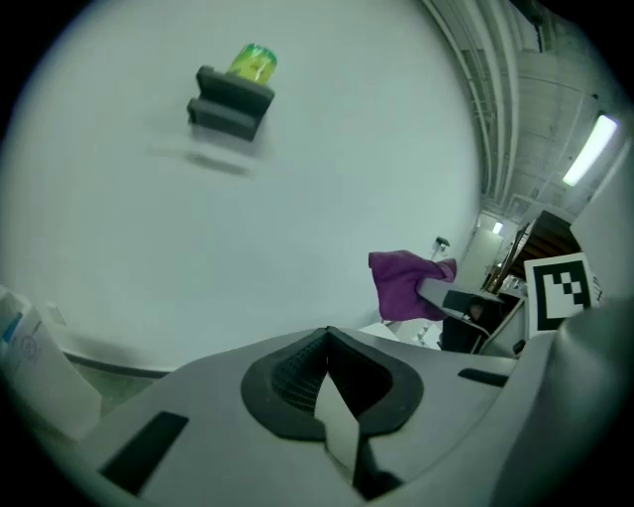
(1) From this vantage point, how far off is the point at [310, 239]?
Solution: 52.3 cm
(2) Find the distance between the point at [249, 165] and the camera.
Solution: 32.7 cm
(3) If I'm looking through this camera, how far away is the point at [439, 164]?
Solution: 75.6 cm
